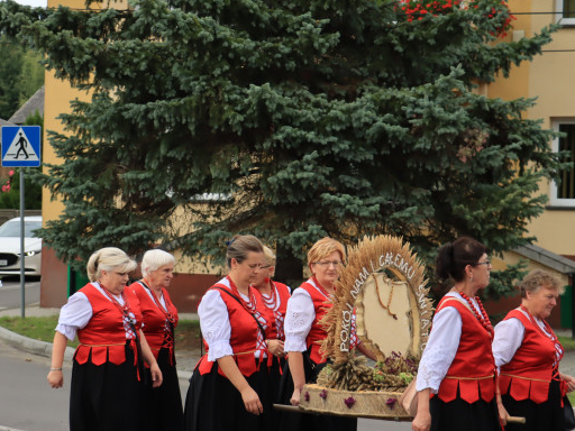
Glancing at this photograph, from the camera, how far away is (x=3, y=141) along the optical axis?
19.2m

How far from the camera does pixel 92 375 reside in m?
7.71

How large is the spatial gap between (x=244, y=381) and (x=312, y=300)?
657 mm

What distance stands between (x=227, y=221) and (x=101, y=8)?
358 cm

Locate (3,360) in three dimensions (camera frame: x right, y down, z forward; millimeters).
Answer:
(-3651, 1877, 15148)

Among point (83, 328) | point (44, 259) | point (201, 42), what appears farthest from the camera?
point (44, 259)

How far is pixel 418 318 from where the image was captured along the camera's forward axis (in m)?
6.78

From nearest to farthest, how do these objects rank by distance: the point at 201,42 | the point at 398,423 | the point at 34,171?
the point at 398,423
the point at 201,42
the point at 34,171

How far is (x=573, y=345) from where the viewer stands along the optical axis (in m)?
17.1

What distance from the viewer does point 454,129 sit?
1422 centimetres

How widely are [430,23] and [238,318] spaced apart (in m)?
8.98

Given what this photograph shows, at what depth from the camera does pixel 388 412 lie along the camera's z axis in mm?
6293

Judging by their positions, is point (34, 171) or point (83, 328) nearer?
point (83, 328)

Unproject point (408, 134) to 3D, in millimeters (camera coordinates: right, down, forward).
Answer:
(1441, -977, 14463)

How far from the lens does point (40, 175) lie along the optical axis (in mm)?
17056

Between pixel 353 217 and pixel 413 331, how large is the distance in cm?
819

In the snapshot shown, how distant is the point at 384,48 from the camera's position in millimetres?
15224

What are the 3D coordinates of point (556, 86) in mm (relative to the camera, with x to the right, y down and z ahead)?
(4493, -2156, 20417)

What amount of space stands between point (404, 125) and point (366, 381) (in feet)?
28.0

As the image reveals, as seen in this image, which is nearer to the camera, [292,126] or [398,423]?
[398,423]

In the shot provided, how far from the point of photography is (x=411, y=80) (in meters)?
15.5

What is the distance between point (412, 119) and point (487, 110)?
4.27 feet

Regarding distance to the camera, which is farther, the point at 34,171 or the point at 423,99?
the point at 34,171
